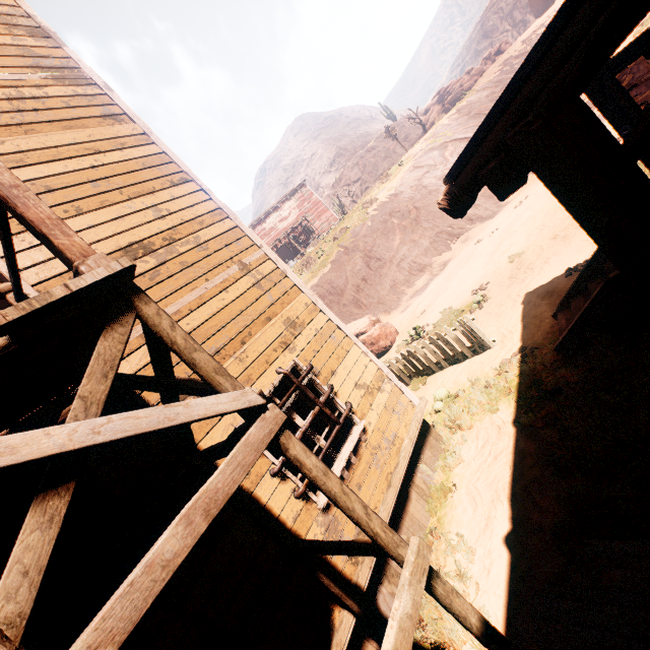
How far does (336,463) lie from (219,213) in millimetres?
4457

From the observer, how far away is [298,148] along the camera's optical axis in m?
74.8

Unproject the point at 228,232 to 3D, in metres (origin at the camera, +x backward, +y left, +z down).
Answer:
(-5.51, 1.64, -1.57)

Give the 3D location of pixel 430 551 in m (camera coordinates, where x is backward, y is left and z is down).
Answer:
(-2.38, -0.77, 1.66)

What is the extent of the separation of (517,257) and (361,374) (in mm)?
8174

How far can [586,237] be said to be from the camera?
820cm

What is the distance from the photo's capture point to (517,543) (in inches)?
153

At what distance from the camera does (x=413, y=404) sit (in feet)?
19.8

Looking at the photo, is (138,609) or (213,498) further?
(213,498)

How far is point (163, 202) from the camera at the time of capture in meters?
5.04

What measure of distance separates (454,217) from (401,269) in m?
18.3

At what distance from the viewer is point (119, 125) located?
5.26 meters

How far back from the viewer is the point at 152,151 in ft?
17.7

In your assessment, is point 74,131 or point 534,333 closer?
point 74,131

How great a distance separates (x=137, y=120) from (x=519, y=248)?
37.3ft

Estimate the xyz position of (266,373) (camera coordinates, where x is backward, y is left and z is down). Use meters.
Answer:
(-4.66, 0.84, 0.69)

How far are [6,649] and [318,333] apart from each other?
460cm

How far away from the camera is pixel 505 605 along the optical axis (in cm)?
351

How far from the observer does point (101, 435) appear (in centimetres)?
162

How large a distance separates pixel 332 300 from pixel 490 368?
13674mm

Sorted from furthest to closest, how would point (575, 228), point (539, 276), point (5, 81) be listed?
1. point (575, 228)
2. point (539, 276)
3. point (5, 81)

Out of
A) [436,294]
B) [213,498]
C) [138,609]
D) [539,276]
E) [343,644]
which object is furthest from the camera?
[436,294]

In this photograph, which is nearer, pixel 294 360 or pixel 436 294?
pixel 294 360
